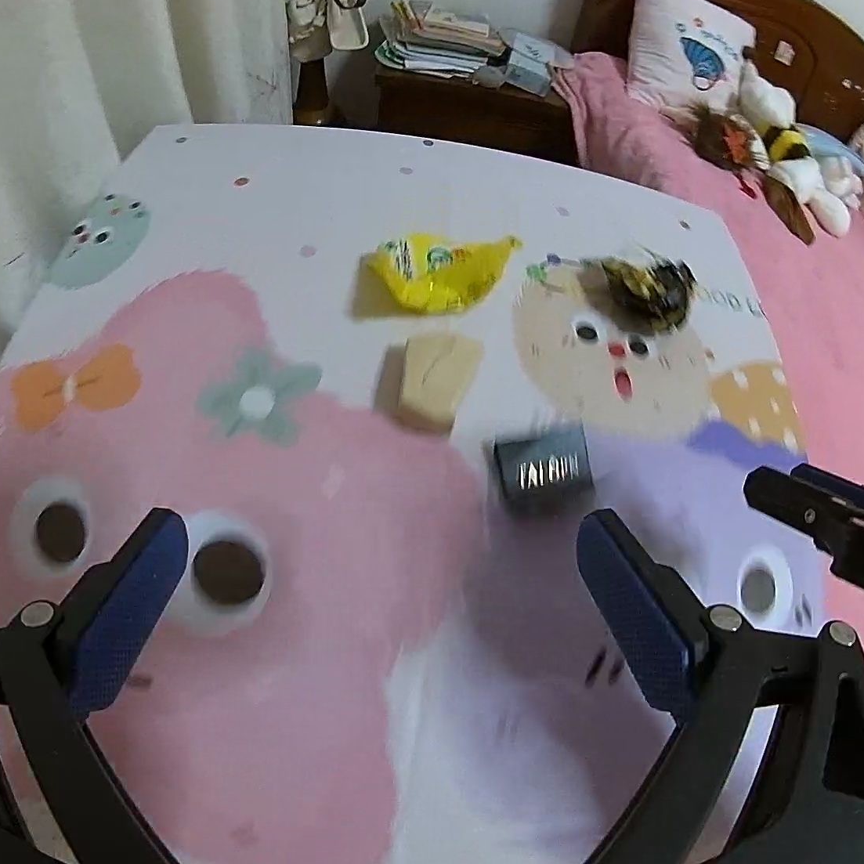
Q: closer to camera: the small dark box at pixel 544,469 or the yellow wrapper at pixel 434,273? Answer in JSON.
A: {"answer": "small dark box"}
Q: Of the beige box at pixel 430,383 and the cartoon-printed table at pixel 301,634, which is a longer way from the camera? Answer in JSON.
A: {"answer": "beige box"}
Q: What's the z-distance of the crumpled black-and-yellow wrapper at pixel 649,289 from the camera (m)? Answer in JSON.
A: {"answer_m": 0.301}
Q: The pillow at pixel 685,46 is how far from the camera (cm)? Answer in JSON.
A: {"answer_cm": 74.0}
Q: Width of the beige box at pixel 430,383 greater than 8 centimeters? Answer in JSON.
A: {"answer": false}
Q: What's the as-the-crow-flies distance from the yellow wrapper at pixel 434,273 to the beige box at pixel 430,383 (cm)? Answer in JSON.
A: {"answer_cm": 8.8}
